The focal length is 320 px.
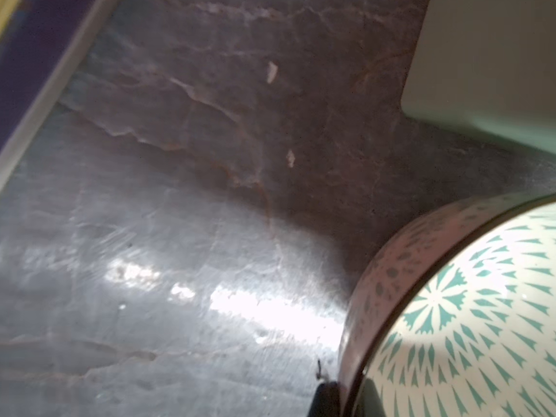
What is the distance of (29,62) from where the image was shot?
0.345 feet

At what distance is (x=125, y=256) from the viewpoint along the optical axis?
0.439 feet

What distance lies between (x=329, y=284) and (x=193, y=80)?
0.090m

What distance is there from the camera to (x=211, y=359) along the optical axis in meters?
0.149

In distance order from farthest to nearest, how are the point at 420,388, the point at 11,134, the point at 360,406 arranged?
the point at 420,388 → the point at 11,134 → the point at 360,406

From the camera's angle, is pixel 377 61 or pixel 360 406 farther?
pixel 377 61

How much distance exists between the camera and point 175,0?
11.1cm

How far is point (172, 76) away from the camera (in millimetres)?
117

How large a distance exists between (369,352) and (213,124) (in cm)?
8.8

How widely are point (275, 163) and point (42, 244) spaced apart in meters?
0.083

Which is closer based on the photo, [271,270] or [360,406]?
[360,406]

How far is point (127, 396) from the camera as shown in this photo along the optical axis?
15.1 cm

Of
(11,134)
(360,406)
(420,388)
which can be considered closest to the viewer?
(360,406)

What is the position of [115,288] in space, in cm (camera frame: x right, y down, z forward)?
(-5.8, 2.8, 13.7)

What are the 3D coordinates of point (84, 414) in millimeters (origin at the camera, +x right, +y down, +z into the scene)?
(-77, 80, 153)

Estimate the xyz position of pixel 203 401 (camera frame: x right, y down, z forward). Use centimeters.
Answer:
(-3.1, 8.1, 15.5)

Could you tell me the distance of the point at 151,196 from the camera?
0.420 feet

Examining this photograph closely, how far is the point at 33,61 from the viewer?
105 mm

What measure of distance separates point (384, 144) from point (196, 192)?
0.242 ft

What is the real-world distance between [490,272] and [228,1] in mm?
138

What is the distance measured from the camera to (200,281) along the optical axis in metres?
0.138

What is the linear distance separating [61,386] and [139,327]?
1.49 inches
